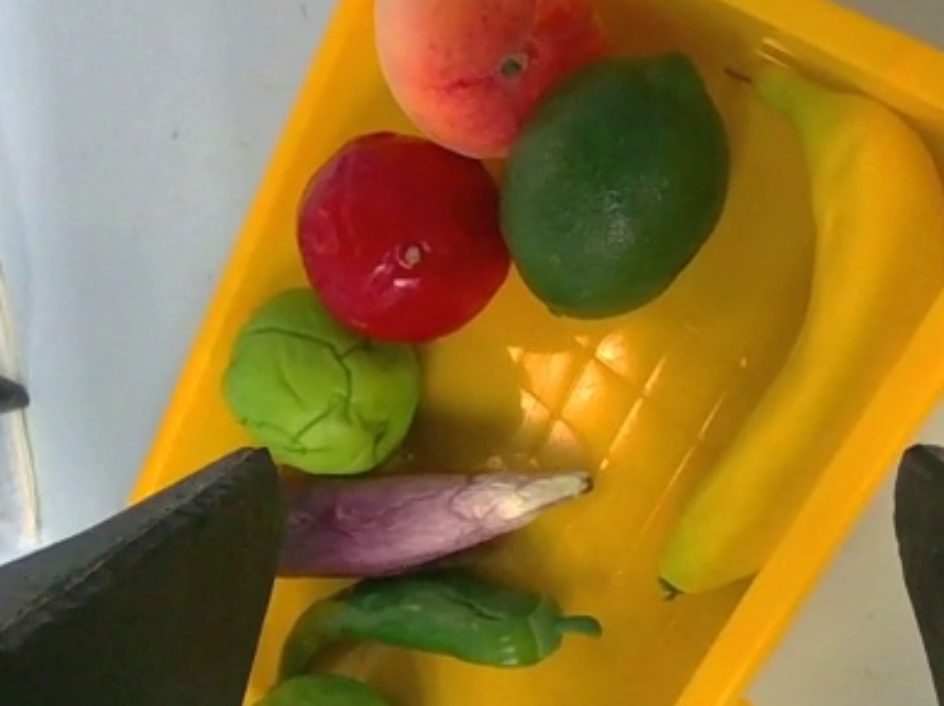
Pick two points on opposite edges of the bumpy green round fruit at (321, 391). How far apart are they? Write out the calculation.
True size: about 6.8 cm
Opposite edges: (237, 343), (403, 438)
Size in pixels = sqrt((403 - 237)^2 + (438 - 343)^2) = 191 px
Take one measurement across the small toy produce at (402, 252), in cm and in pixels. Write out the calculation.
True size: about 6.9 cm
Opposite edges: (384, 133), (417, 341)
Size in pixels = sqrt((417 - 384)^2 + (341 - 133)^2) = 211 px
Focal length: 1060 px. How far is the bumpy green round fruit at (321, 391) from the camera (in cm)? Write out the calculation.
Depth = focal length * true size / size in pixels = 1060 * 6.8 / 191 = 37.7 cm
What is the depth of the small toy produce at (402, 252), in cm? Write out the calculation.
Depth = focal length * true size / size in pixels = 1060 * 6.9 / 211 = 34.7 cm
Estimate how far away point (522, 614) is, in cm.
35.1
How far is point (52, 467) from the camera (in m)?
0.574
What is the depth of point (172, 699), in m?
0.111
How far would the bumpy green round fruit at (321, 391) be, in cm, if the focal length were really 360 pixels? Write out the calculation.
Depth = focal length * true size / size in pixels = 360 * 6.8 / 191 = 12.8 cm
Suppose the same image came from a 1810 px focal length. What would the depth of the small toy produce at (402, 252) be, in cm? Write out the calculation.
Depth = focal length * true size / size in pixels = 1810 * 6.9 / 211 = 59.2 cm
